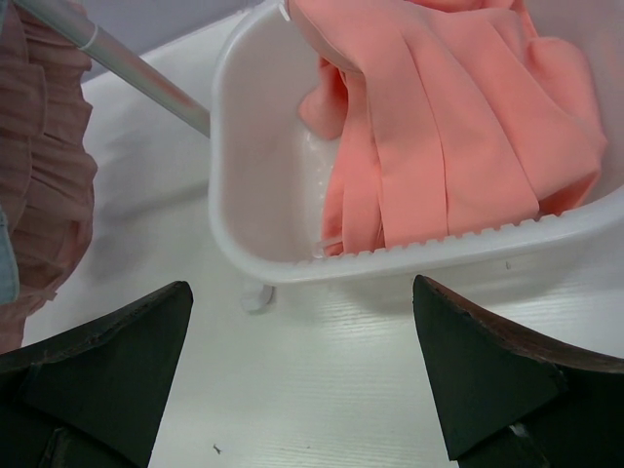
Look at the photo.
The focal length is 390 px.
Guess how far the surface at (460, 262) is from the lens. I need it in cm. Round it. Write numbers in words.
Twenty-four centimetres
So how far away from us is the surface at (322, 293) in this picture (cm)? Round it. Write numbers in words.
Forty-three centimetres
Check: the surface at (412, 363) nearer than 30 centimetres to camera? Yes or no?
No
